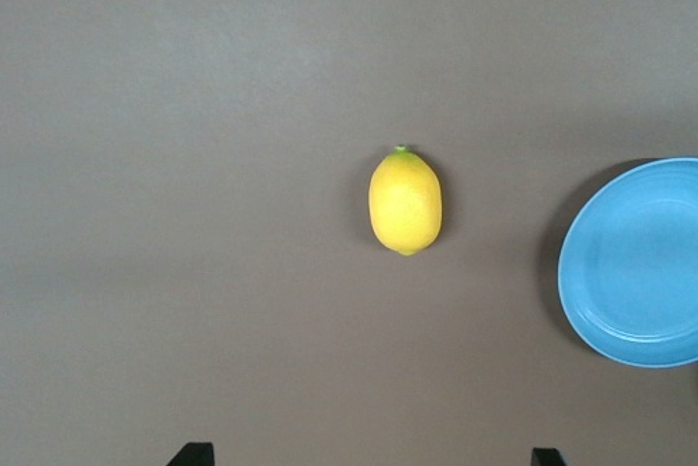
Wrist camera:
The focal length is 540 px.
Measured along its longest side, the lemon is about 9.3cm.
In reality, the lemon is 6.1cm wide.
